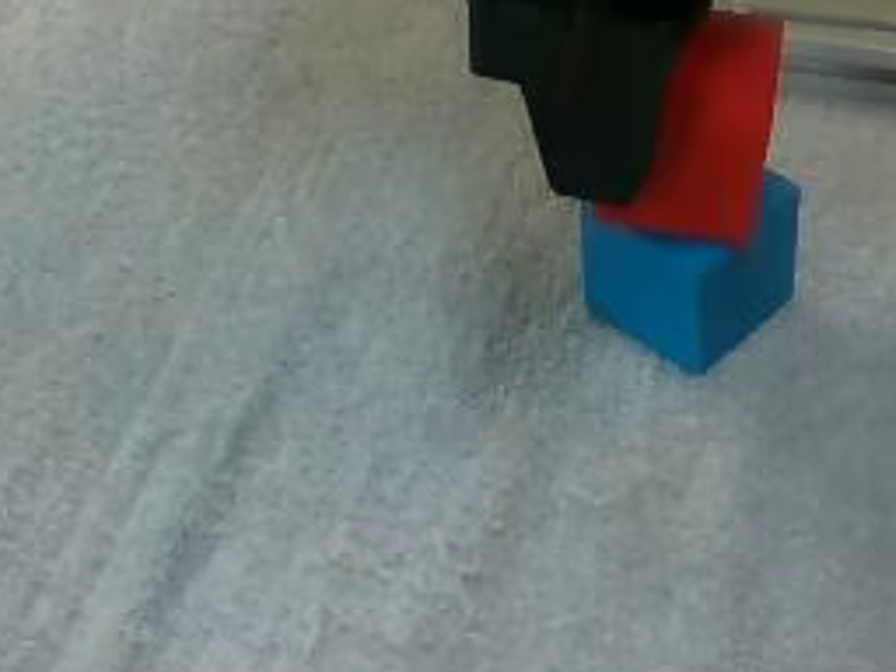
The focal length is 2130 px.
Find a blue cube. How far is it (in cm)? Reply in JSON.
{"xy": [687, 299], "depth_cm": 51.2}
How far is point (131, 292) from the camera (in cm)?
55.2
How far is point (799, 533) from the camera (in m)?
0.494
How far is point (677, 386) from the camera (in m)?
0.527
